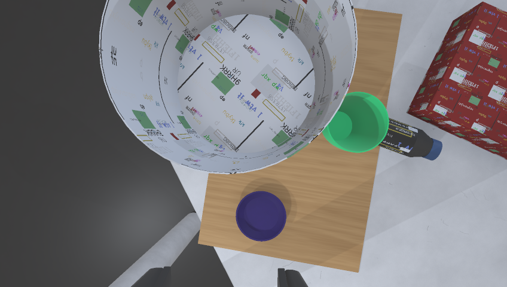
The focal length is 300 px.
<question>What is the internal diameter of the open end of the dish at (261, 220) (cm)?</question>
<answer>7 cm</answer>
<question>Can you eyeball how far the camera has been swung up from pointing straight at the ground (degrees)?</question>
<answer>4 deg</answer>
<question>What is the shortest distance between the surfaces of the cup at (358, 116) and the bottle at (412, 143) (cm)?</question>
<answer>1 cm</answer>
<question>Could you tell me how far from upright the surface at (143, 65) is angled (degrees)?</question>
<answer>2 deg</answer>
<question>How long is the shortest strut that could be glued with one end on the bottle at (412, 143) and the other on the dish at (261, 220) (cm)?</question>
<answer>15 cm</answer>
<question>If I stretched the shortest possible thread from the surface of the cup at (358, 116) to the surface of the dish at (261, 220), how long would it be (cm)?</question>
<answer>11 cm</answer>
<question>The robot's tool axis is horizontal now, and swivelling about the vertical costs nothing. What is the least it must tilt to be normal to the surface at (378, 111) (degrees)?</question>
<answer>2 deg</answer>
